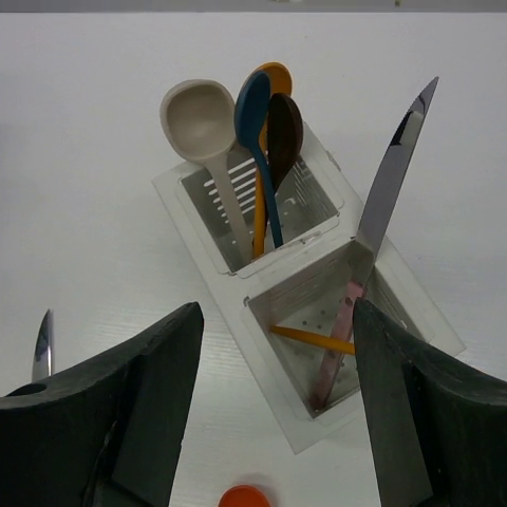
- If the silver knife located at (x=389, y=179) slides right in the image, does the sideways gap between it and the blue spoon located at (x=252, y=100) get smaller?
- no
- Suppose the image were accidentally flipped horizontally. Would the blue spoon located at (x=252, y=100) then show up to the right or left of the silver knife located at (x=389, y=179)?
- right
